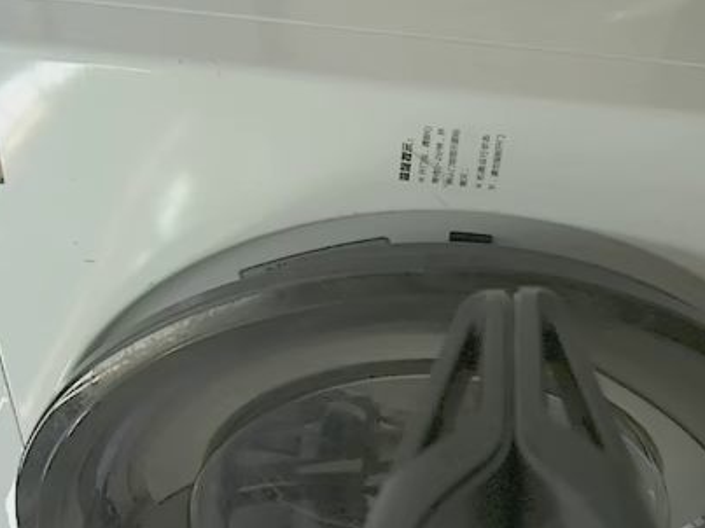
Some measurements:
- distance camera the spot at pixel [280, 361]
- 44.1 cm
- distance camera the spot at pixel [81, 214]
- 42.6 cm
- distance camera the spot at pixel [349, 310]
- 39.9 cm
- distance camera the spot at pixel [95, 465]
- 48.8 cm
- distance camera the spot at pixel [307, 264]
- 40.0 cm
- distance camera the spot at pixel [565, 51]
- 40.0 cm
